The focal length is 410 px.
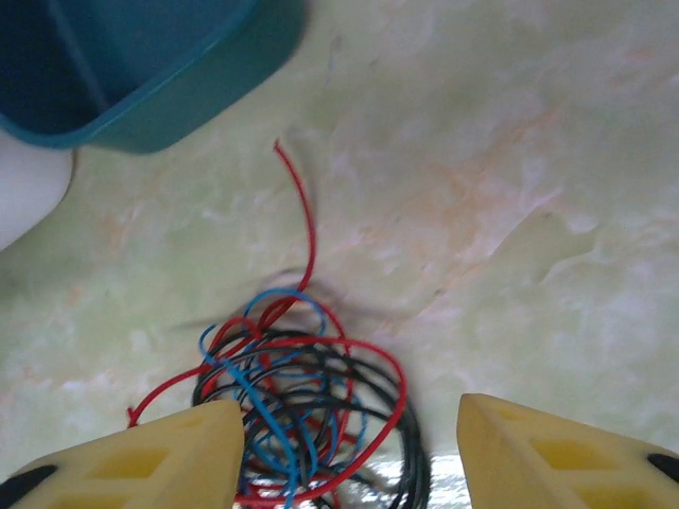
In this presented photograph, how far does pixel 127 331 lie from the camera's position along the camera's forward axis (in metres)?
0.25

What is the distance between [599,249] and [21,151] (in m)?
0.29

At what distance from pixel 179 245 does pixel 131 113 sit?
8.5 cm

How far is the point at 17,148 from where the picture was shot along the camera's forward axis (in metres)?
0.21

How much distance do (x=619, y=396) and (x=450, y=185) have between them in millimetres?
124

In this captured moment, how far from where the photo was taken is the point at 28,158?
218mm

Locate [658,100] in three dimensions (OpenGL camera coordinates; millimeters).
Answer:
(141, 69, -182)

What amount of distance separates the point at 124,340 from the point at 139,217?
0.247 ft

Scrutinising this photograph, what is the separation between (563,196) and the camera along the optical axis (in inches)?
7.53

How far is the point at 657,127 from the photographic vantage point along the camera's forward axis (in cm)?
18.2

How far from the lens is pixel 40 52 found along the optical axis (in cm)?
23.3

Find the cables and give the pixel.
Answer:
[302,407]

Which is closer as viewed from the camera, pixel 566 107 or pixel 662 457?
pixel 662 457

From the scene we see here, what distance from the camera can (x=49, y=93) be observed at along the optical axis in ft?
0.73

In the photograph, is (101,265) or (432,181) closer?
(432,181)

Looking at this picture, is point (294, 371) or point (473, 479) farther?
point (294, 371)

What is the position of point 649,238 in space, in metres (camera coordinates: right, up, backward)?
(0.138, 0.008, -0.183)

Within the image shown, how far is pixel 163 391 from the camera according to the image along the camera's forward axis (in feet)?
0.79
